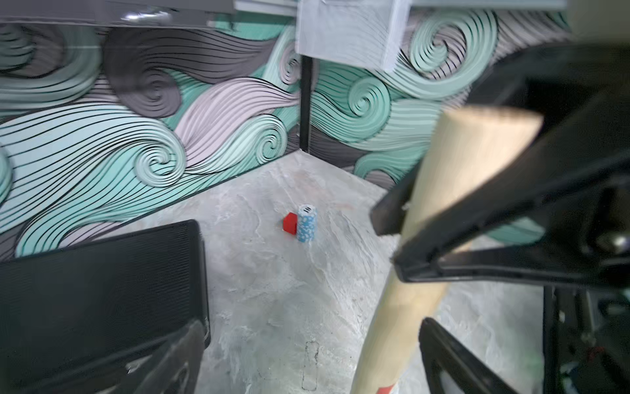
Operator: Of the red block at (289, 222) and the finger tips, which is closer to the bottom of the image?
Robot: the finger tips
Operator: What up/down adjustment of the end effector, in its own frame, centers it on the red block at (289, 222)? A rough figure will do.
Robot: 17 centimetres down
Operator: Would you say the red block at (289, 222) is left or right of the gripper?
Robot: left
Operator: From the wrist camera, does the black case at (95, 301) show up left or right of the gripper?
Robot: left
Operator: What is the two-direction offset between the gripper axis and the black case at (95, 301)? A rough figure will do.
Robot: 28 centimetres left; 15 centimetres down
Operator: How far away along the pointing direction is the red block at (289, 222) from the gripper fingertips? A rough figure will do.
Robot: 35 centimetres
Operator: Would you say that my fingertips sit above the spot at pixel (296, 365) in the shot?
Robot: yes
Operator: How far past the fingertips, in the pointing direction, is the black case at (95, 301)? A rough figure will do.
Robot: 14 centimetres
